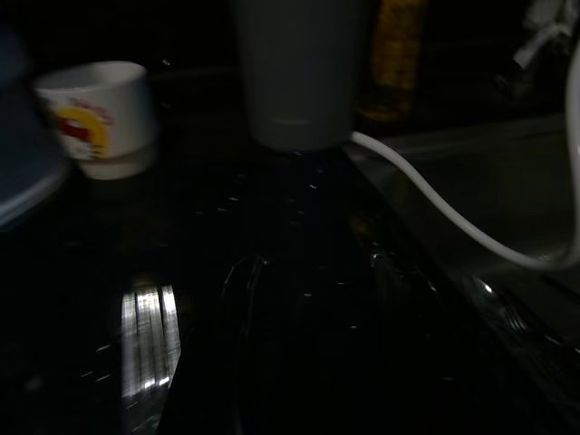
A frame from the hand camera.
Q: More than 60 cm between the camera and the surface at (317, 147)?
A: no
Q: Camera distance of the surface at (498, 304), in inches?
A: 19.1 in
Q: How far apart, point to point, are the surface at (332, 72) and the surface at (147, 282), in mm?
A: 237 mm
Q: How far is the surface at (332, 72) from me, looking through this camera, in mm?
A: 330 mm
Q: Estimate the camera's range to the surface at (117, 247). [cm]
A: 25.5 cm
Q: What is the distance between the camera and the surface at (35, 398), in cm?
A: 16.7 cm
